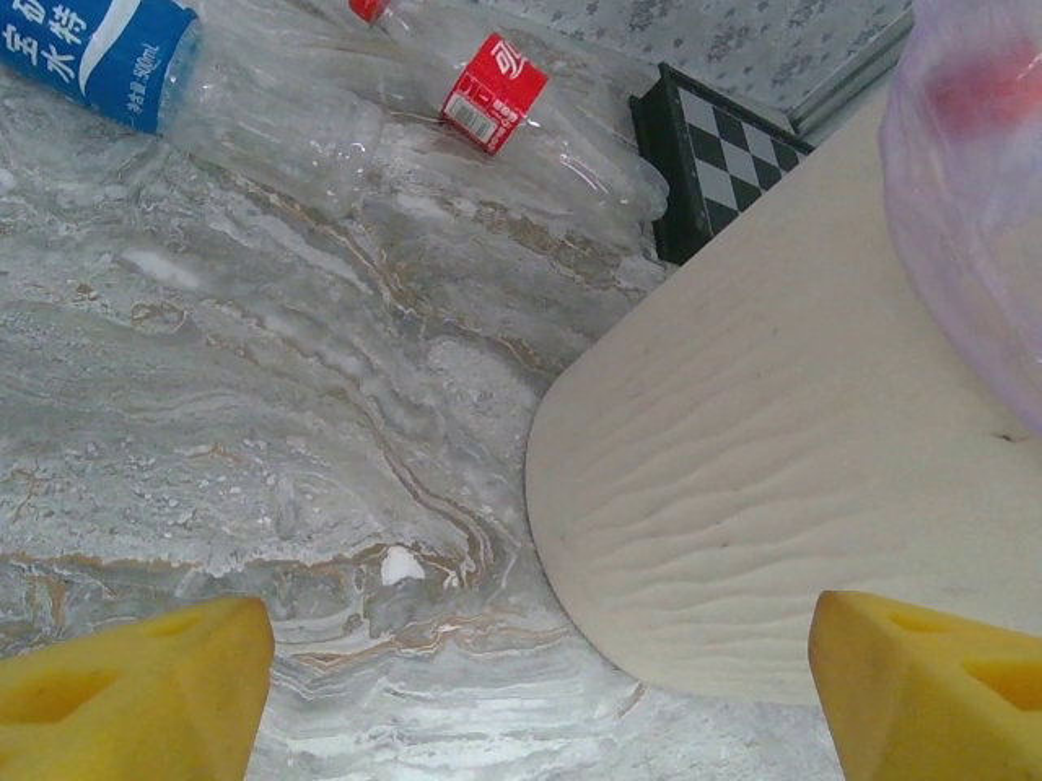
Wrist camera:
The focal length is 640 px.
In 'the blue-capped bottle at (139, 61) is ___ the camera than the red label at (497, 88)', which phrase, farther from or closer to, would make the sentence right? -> closer to
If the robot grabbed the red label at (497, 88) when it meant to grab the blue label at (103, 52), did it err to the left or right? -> right
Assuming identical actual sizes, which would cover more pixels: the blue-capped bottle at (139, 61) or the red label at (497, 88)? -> the blue-capped bottle
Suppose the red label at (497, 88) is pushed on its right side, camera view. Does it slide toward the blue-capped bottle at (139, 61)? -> yes
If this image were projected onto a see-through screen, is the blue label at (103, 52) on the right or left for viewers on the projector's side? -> left
